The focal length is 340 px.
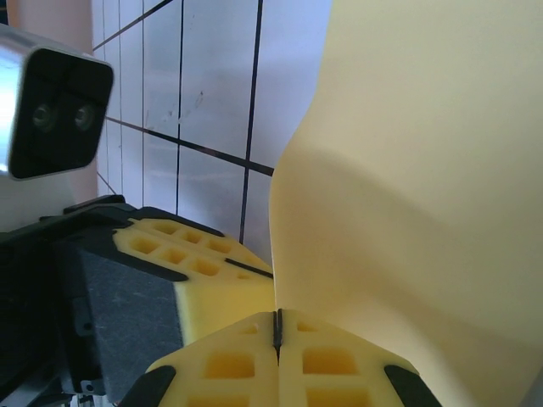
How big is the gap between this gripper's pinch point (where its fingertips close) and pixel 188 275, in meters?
0.035

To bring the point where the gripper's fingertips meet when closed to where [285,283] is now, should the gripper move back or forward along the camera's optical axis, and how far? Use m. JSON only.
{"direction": "forward", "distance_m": 0.043}

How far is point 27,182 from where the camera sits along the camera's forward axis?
12.7 centimetres

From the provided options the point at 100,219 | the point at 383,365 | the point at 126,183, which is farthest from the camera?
the point at 126,183

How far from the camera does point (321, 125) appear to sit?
0.124 m

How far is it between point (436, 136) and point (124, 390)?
0.128 metres

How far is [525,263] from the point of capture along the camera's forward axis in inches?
2.93

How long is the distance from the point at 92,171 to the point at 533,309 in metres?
0.661

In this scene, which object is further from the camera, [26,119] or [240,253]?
[240,253]

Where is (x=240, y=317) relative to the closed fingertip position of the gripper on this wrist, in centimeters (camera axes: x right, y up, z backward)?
(-1.3, -0.3, -2.1)

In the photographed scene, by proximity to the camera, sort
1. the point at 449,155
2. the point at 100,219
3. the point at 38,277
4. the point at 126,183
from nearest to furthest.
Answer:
the point at 449,155, the point at 38,277, the point at 100,219, the point at 126,183

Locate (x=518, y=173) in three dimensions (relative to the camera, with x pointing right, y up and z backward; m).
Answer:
(0.055, 0.008, -0.074)

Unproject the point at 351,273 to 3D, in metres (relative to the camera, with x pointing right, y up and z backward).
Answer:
(0.028, -0.023, -0.116)

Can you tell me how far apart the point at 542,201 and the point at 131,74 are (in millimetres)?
370

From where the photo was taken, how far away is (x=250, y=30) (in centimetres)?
15.9

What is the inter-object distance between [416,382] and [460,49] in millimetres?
77

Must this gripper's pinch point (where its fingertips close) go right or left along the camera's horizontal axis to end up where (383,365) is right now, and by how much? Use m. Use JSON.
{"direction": "right", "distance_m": 0.019}

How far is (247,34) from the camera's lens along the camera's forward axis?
0.162m

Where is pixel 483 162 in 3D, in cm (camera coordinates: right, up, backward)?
(5.1, 1.1, -8.0)

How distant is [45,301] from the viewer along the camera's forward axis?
114 millimetres

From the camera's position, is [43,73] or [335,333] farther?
[43,73]

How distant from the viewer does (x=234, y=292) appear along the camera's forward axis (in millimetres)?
112

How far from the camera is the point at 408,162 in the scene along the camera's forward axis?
9.6 centimetres

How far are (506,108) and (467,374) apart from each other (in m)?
0.067

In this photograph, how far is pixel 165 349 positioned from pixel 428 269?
8.5 cm

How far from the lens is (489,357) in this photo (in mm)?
82

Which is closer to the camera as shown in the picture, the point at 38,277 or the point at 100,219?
the point at 38,277
